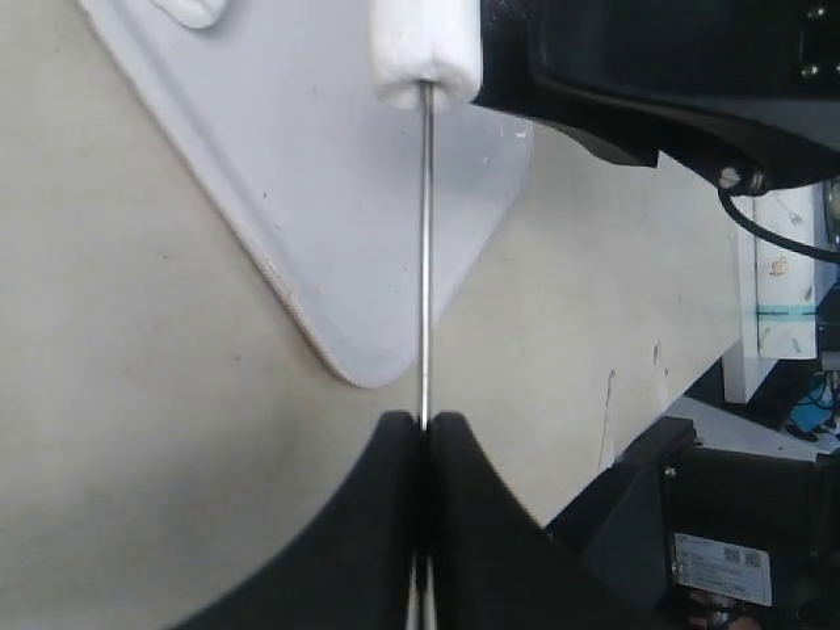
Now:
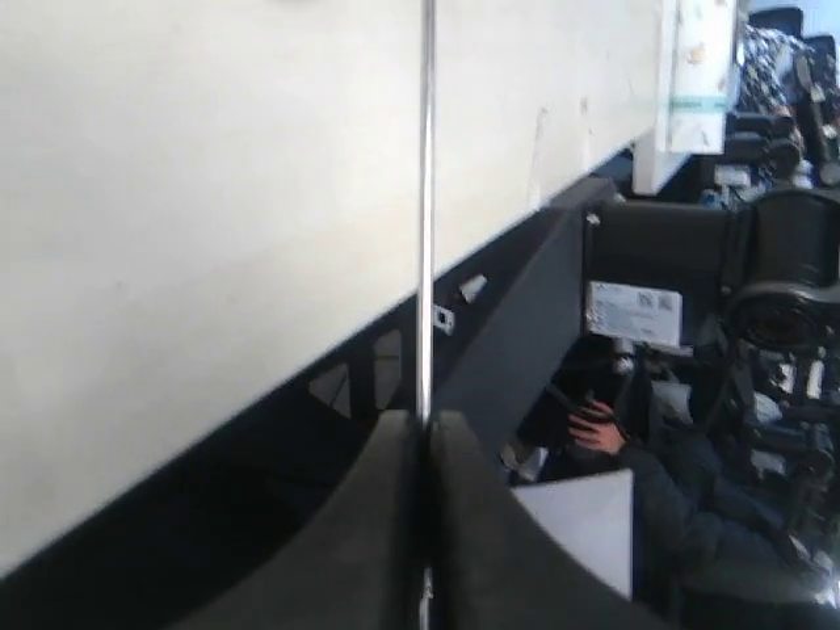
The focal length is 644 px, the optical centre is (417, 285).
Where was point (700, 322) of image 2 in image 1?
[792, 583]
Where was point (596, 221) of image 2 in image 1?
[673, 473]
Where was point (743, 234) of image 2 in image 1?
[823, 495]
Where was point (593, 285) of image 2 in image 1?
[677, 536]
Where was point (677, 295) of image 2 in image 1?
[764, 554]
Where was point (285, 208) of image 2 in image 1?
hidden
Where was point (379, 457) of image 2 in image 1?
on the gripper
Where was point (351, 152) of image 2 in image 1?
hidden
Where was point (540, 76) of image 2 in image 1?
[606, 344]
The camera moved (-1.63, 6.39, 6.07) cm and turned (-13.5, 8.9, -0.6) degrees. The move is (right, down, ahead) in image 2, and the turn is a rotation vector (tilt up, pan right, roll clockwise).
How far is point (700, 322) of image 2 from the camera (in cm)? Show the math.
Same point in image 1: (792, 583)
Lens distortion: small
With the camera's turn undone = (792, 583) rotated by (13.5, -8.9, 0.6) degrees = (645, 403)
Disparity in y = 403 - 322 = 81 px
Pixels from centre = 403 - 285 = 118 px
Depth = (focal length × move down - pixels from centre × move ahead) / disparity = (644 × 6.39 - 118 × 6.07) / 81 = (4115.16 - 716.26) / 81 = 3398.9 / 81 = 42.0 cm
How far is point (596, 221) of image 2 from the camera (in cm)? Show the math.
Same point in image 1: (673, 473)
Lens distortion: small
With the camera's turn undone = (673, 473) rotated by (13.5, -8.9, 0.6) degrees = (554, 313)
Disparity in y = 313 - 221 = 92 px
Pixels from centre = 313 - 285 = 28 px
Depth = (focal length × move down - pixels from centre × move ahead) / disparity = (644 × 6.39 - 28 × 6.07) / 92 = (4115.16 - 169.96) / 92 = 3945.2 / 92 = 42.9 cm
